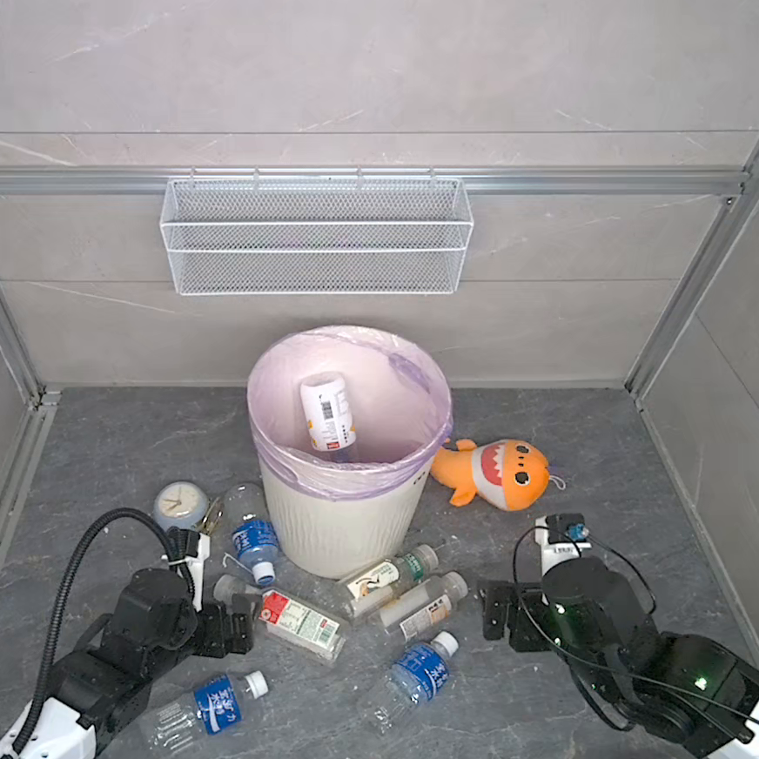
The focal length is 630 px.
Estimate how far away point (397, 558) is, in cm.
96.4
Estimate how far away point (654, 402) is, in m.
1.235
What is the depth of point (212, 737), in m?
0.811
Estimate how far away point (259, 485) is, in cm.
90.4
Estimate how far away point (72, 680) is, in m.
0.581
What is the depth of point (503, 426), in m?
1.181
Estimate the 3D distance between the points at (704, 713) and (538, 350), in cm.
82.7
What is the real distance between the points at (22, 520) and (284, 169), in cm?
69.4
